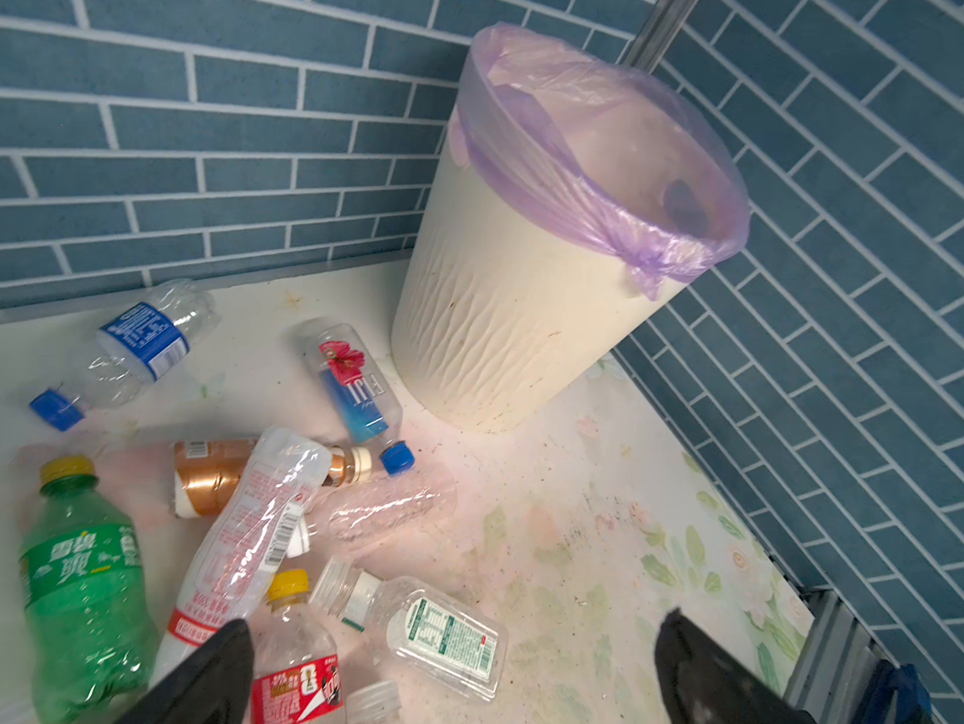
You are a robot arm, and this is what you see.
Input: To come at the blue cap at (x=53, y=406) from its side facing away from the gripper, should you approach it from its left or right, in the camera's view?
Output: left
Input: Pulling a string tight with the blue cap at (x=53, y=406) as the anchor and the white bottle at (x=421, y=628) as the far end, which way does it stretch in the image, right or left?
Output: right
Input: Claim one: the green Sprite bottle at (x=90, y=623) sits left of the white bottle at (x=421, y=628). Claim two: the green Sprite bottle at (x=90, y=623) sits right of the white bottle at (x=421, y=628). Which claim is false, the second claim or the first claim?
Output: the second claim
